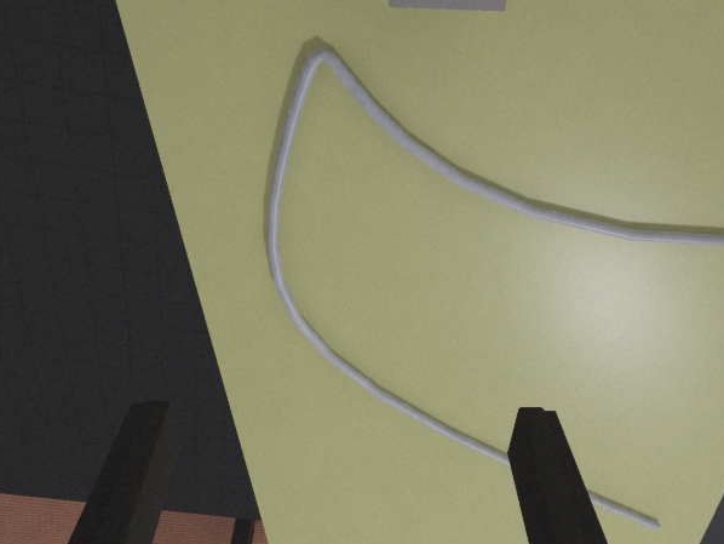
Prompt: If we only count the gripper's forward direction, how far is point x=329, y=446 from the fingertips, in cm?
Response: 11.9 cm

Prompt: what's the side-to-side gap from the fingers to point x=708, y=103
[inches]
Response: 4.9 in to the right

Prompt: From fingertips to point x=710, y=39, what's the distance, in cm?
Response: 17.3 cm

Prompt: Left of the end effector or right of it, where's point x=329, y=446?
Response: left

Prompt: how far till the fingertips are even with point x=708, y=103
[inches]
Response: 4.3 in

